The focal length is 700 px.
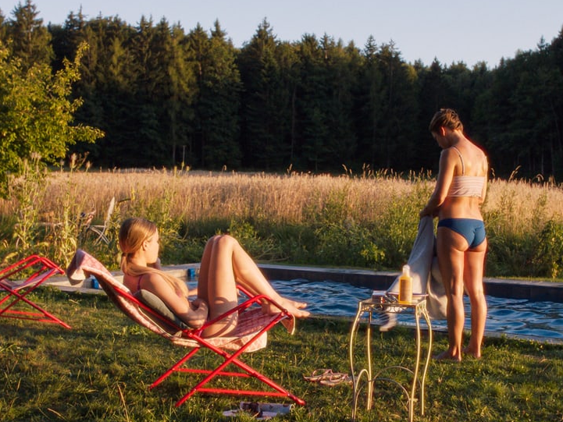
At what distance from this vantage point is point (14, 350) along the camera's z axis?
4.71m

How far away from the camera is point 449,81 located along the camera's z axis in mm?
53687

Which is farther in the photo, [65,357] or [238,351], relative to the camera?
[65,357]

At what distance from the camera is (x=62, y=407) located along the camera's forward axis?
11.7 feet

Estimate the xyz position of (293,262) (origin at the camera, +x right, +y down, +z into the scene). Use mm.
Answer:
(175, 722, 9832)

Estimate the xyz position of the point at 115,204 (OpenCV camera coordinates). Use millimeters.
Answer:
(-2775, -105, 11804)

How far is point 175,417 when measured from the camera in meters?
3.41

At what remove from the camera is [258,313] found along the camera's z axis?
13.5 ft

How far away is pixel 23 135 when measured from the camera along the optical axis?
11.4 metres

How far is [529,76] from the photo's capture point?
1795 inches

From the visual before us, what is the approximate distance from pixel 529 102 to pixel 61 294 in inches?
1666

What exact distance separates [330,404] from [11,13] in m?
51.3

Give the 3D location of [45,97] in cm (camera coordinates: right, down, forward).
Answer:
(-403, -195, 1206)

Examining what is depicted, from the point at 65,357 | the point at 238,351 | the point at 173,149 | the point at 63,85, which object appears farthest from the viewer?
the point at 173,149

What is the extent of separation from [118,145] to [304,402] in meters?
44.3

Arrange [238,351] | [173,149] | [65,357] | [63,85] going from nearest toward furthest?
[238,351], [65,357], [63,85], [173,149]

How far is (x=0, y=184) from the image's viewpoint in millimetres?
11724

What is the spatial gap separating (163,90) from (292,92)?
372 inches

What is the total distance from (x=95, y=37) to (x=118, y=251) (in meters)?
40.5

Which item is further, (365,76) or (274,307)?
(365,76)

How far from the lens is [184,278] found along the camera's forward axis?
8658 millimetres

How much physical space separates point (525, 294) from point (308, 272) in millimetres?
2486

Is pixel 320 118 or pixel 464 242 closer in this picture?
pixel 464 242
